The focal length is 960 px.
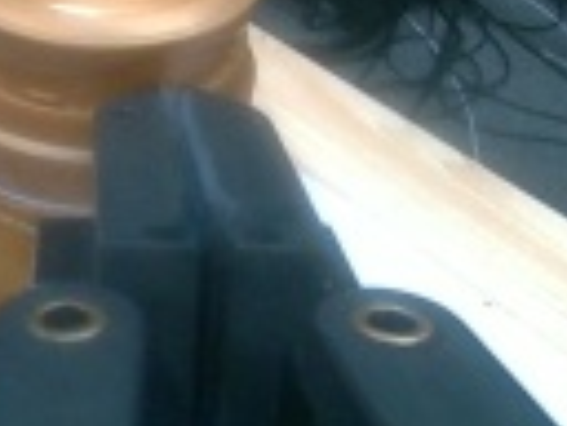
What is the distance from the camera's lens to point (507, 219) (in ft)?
1.560

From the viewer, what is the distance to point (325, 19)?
1641 millimetres

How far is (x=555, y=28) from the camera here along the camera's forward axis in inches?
74.19

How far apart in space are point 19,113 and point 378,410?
0.157 ft

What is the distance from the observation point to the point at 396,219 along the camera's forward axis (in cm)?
45.6

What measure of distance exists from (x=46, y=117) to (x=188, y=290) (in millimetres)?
27

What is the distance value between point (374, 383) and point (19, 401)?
2.3 cm

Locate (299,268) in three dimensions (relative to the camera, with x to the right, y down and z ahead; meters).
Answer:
(0.001, 0.004, 0.078)

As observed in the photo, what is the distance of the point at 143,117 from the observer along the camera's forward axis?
0.092 meters

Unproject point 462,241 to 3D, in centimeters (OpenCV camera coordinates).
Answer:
(7.7, 1.2, 45.6)

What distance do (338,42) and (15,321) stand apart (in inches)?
64.12

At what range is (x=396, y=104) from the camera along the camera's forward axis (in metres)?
1.614

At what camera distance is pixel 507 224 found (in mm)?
474

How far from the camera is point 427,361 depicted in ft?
0.226

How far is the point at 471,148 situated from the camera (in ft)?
5.157

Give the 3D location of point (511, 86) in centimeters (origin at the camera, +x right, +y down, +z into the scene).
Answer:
(37.4, -21.8, 171.7)
